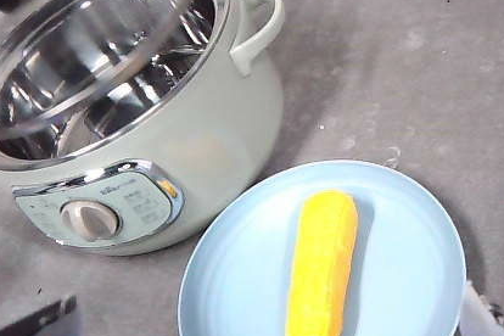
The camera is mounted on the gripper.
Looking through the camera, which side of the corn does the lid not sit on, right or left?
right
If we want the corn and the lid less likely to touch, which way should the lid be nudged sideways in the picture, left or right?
left
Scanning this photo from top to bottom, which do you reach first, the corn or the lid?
the lid
